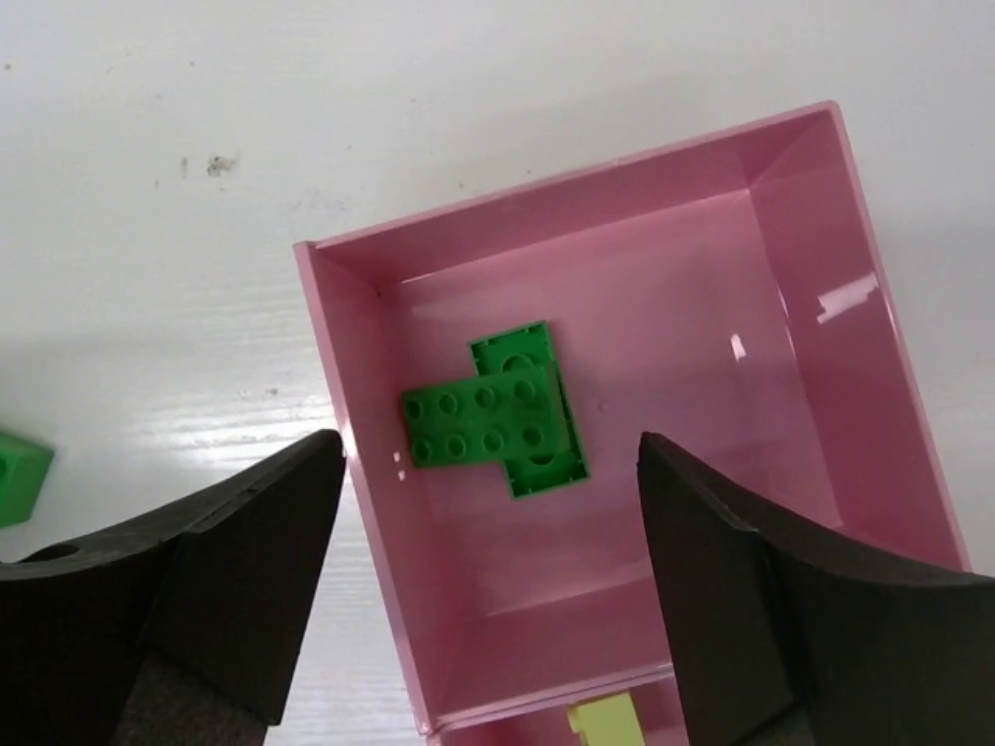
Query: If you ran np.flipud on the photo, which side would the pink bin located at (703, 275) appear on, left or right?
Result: right
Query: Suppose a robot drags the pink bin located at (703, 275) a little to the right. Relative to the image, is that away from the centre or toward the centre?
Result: away from the centre
